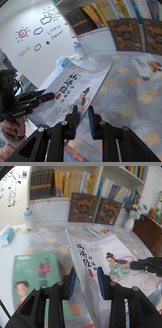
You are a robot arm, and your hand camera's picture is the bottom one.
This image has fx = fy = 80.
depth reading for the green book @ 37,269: 7.9 in
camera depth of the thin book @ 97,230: 21.1 in
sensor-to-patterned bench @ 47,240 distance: 14.9 in
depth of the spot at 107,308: 3.5 in
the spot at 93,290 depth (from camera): 4.3 in
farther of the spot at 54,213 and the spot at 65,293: The spot at 54,213
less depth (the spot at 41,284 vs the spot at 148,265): The spot at 148,265
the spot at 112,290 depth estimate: 2.6 in
